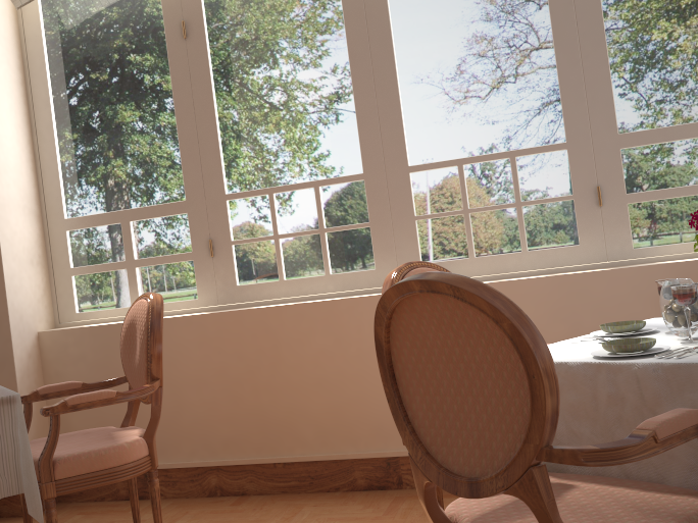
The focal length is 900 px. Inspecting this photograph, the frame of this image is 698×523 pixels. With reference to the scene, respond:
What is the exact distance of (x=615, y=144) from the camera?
142 inches

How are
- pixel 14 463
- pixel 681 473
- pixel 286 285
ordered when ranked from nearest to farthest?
1. pixel 681 473
2. pixel 14 463
3. pixel 286 285

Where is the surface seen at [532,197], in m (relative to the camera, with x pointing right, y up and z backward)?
(0.74, 0.26, -3.70)

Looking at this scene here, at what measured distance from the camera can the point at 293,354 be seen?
12.5 feet

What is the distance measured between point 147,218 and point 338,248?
917 millimetres

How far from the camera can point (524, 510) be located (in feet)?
6.00

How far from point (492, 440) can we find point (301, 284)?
2.39 m

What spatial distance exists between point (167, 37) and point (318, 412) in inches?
71.4

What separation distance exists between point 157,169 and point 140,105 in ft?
1.02

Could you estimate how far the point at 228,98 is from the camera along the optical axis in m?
4.01

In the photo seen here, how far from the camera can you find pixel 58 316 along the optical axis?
4.26 m

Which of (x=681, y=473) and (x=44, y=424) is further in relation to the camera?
(x=44, y=424)

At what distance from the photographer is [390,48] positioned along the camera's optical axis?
12.5 ft

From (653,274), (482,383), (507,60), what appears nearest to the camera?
(482,383)

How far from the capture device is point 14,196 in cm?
407

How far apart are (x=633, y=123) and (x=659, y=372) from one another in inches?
75.2

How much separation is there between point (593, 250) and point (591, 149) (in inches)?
15.7

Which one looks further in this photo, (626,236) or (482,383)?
(626,236)

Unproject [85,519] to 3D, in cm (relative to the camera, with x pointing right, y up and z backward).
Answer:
(-112, -110, -379)

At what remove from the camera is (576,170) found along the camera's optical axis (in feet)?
12.0

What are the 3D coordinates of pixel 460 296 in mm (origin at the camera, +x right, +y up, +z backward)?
(189, -59, -1553)

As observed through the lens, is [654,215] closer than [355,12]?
Yes

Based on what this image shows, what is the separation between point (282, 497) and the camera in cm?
381
